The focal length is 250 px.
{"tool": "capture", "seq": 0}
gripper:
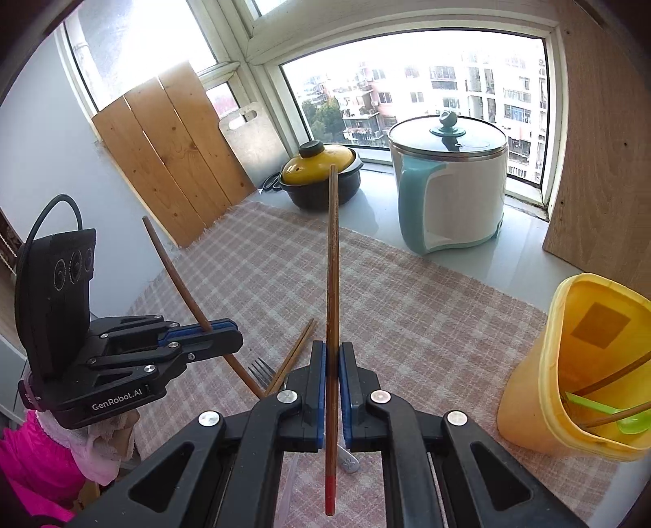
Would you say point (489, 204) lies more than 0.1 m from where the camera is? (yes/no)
yes
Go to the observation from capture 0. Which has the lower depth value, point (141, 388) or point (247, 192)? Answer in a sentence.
Looking at point (141, 388) and point (247, 192), what sits nearer the lens is point (141, 388).
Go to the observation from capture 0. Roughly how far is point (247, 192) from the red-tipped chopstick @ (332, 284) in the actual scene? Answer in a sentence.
From point (247, 192) to the red-tipped chopstick @ (332, 284) it is 0.624 m.
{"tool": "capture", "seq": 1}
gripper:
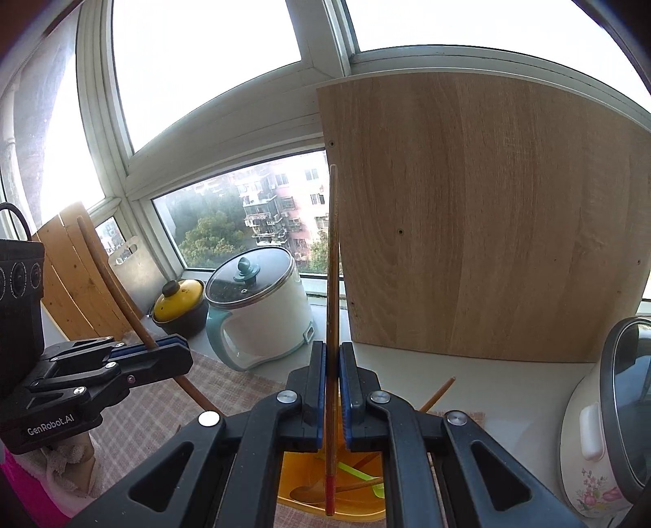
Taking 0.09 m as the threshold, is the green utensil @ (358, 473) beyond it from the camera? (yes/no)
yes
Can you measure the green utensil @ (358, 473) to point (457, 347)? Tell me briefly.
Straight-line distance, the green utensil @ (358, 473) to point (457, 347): 0.258 m.
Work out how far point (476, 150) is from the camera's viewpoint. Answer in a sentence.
The estimated depth of point (476, 150) from the camera is 0.218 m.
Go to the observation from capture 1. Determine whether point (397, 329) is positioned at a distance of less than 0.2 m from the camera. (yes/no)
no
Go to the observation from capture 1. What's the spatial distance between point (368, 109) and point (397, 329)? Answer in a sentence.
Point (397, 329) lies at a distance from point (368, 109) of about 0.326 m.
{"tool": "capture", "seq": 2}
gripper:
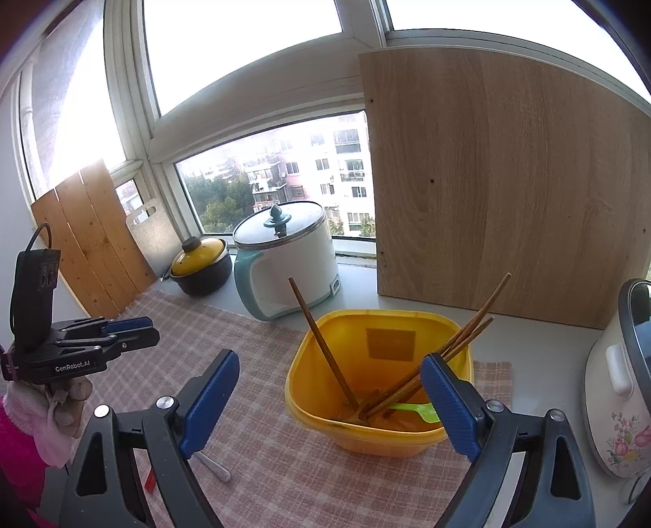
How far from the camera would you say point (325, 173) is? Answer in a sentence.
Measured from the camera, point (325, 173) is 0.504 m away.
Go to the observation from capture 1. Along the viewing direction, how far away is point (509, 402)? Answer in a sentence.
Along the camera's viewing axis, point (509, 402) is 0.271 m out.
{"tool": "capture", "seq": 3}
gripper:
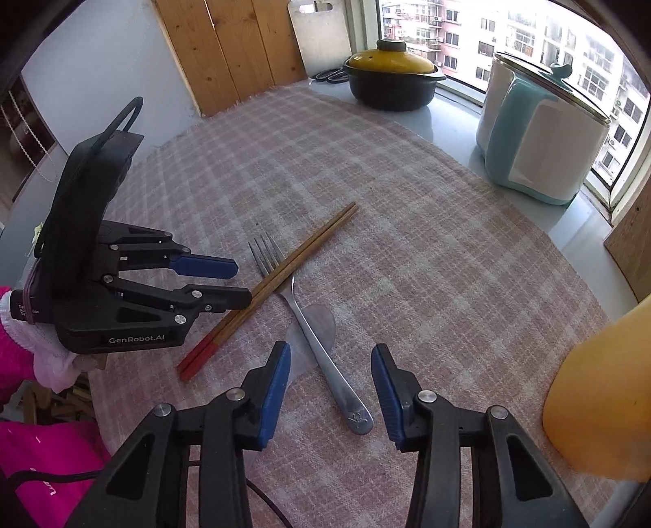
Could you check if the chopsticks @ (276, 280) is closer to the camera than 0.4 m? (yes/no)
yes
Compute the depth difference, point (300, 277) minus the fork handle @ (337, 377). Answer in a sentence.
The additional distance from the camera to point (300, 277), beyond the fork handle @ (337, 377), is 0.041 m.
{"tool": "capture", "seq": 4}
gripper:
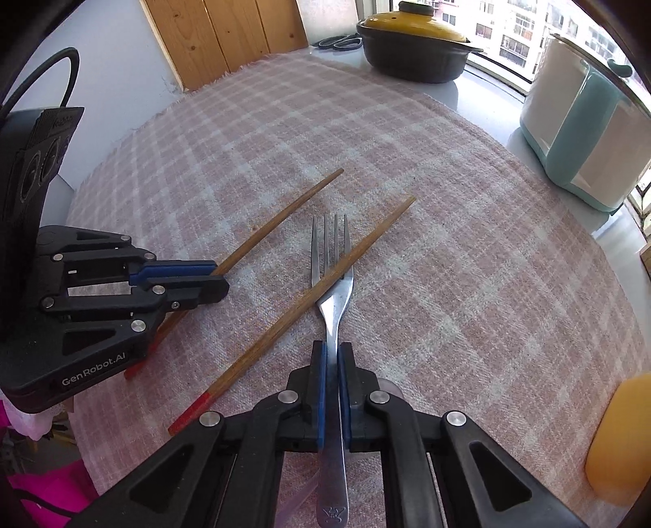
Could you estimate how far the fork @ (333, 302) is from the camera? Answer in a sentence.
The fork @ (333, 302) has a depth from the camera of 0.138 m.
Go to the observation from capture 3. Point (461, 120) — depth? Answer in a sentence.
The camera is separated from point (461, 120) by 0.311 m.
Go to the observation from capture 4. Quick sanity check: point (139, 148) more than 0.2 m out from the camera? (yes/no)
yes
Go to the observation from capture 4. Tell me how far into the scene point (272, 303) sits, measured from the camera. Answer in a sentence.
Point (272, 303) appears at a camera distance of 0.146 m.
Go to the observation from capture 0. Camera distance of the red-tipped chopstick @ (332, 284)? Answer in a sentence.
Measured from the camera, the red-tipped chopstick @ (332, 284) is 0.121 m away.
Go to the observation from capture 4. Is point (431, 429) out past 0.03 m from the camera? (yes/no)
yes
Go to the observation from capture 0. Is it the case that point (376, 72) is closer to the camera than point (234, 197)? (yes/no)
yes
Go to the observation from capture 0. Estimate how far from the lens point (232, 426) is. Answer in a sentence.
The depth of point (232, 426) is 0.067 m.
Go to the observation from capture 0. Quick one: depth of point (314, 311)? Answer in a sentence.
Point (314, 311) sits 0.333 m from the camera.
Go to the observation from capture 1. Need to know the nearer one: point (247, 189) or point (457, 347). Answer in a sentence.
Of the two, point (247, 189) and point (457, 347), the one nearest the camera is point (457, 347).
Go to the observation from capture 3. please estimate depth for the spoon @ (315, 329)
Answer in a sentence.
The spoon @ (315, 329) appears at a camera distance of 0.187 m.
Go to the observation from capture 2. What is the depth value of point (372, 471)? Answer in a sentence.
Point (372, 471) lies at roughly 0.221 m from the camera.
